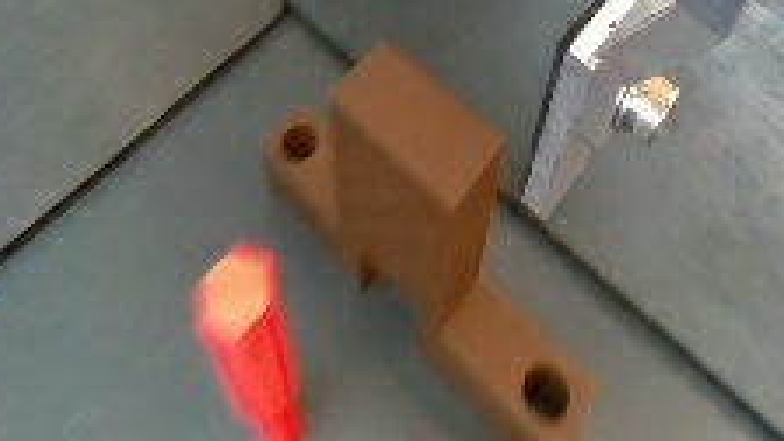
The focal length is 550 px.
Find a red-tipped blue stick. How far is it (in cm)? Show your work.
Pixel: (253, 351)
Opposite edges: (211, 363), (287, 349)
Size in pixels = sqrt((287 - 211)^2 + (363 - 349)^2) = 77 px
True size ≈ 2.4 cm
Depth = focal length * true size / size in pixels = 550 * 2.4 / 77 = 17.1 cm
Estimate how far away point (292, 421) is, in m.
0.223
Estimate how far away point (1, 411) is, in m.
0.247
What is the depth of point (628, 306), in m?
0.274
